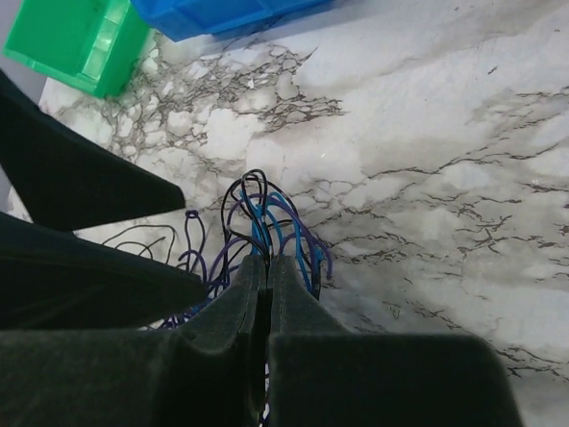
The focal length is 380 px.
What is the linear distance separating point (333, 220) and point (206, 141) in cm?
14.0

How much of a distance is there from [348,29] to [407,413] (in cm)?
25.1

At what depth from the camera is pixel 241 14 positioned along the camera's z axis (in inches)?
10.32

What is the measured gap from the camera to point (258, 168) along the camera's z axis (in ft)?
0.851

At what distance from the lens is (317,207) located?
0.223m

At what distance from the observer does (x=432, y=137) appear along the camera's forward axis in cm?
19.1

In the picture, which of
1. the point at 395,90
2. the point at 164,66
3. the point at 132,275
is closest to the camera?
the point at 132,275

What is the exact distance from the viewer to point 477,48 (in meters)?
0.187

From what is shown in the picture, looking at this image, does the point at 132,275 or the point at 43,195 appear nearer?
the point at 132,275

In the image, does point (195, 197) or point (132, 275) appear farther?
point (195, 197)

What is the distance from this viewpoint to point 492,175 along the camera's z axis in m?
0.170

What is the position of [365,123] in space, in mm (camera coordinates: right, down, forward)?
(47, -52, 216)

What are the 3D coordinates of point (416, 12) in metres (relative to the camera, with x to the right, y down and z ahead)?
(0.075, -0.114, 0.212)

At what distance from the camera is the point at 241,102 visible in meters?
0.286

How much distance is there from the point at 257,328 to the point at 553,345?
0.425 feet

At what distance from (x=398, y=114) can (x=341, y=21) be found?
85mm

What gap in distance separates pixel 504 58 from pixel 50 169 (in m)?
0.224

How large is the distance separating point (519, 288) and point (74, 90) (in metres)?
0.545

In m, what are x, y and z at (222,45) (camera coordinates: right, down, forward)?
(-0.052, -0.142, 0.318)

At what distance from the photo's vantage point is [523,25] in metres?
0.176

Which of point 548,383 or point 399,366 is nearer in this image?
point 399,366

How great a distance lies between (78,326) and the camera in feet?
0.436

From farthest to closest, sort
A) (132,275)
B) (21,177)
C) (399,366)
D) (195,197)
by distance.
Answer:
(195,197) > (21,177) > (132,275) > (399,366)
